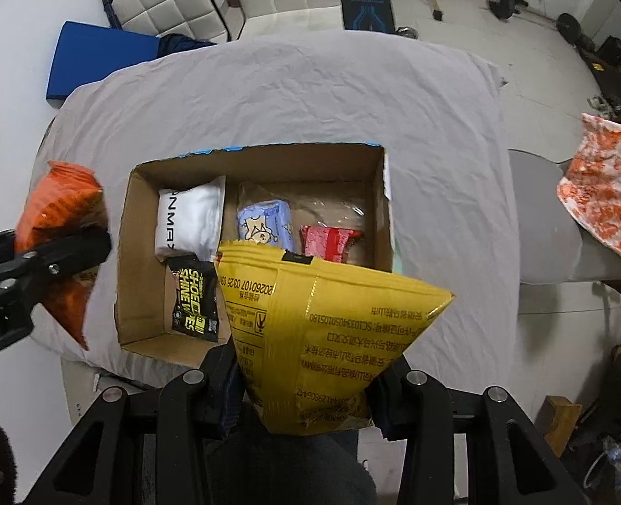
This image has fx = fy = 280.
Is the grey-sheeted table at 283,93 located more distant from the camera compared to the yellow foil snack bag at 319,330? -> Yes.
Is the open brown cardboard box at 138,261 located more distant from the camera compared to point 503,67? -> No.
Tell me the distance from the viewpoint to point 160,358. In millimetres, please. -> Roughly 290 millimetres.
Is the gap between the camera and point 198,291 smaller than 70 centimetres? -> Yes.
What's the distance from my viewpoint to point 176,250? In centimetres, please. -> 36.7 centimetres or so.
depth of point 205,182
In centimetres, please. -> Roughly 39.4 centimetres.
